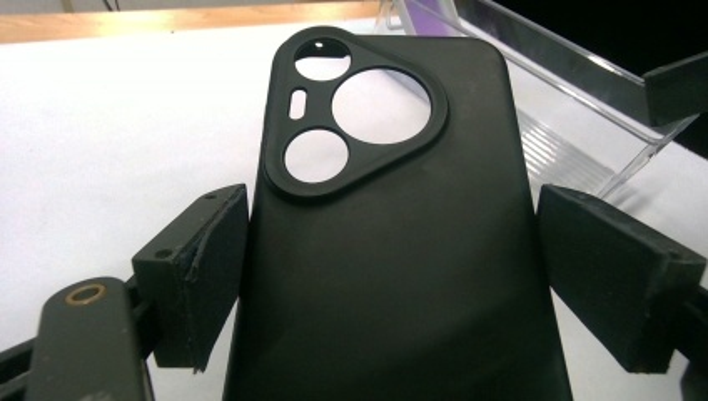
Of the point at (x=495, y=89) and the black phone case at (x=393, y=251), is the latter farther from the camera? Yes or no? No.
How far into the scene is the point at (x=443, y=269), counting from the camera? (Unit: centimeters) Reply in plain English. Along the camera's viewing axis, the point at (x=443, y=269) is 7.8 centimeters out.
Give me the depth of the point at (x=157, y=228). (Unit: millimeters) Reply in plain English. The depth of the point at (x=157, y=228) is 190 millimeters.
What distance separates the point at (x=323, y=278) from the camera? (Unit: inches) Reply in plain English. The estimated depth of the point at (x=323, y=278) from the camera is 3.1 inches.
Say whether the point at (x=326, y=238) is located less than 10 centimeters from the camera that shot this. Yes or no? Yes.
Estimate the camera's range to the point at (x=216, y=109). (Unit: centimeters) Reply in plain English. From the viewpoint of this photo, the point at (x=216, y=109) is 26.9 centimeters away.
